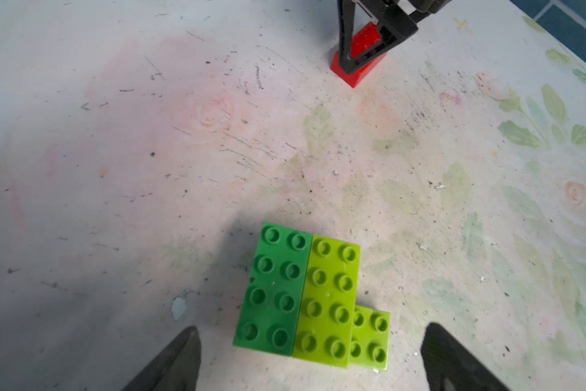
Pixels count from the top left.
Width of the lime brick at pixel (x=326, y=309) please. [cm] Return JSON.
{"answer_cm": 3.0}
How far away does the lime brick at pixel (x=326, y=309) sit from the point where this was shot? [cm] Return JSON.
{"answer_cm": 14.8}
